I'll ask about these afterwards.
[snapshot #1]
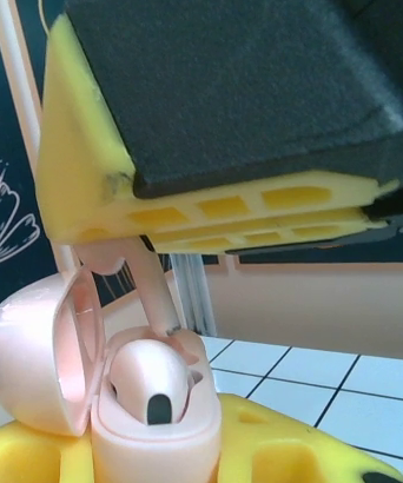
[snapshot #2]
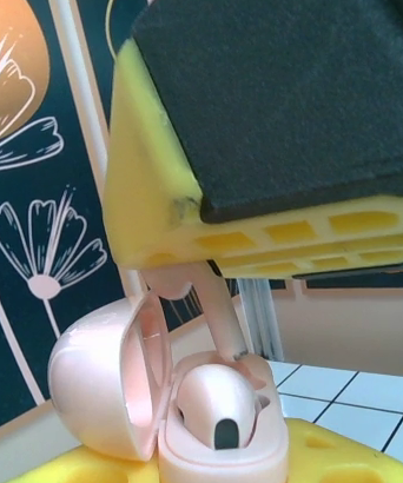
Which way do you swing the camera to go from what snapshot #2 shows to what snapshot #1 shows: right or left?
Right
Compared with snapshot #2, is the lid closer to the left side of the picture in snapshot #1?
Yes
